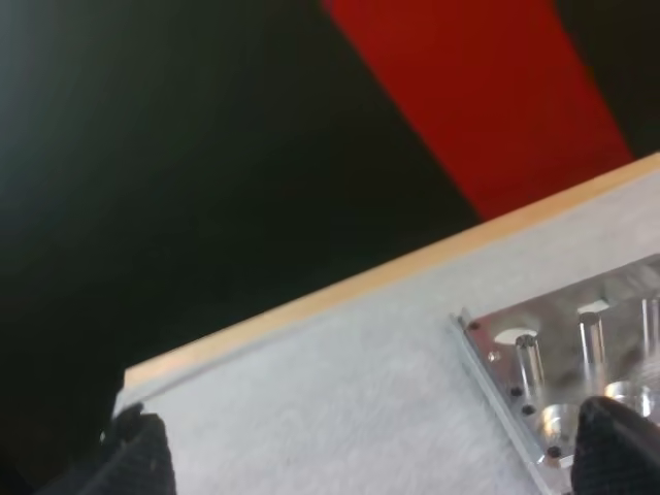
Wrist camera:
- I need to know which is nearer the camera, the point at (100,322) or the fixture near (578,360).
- the fixture near (578,360)
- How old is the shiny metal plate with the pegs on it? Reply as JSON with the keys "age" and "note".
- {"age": null, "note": "The photo can't show how old the metal plate is, so I can't tell."}
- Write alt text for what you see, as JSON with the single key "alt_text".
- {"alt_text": "Tilted wrist-camera view of a pale work surface with a wood-coloured edge, a shiny metal plate with upright pegs at the right, and a dark background with a red patch."}
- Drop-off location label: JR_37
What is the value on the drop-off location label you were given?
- JR_37
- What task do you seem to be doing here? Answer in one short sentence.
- It may be a peg or insertion task at the metal plate, but the photo doesn't make it certain.
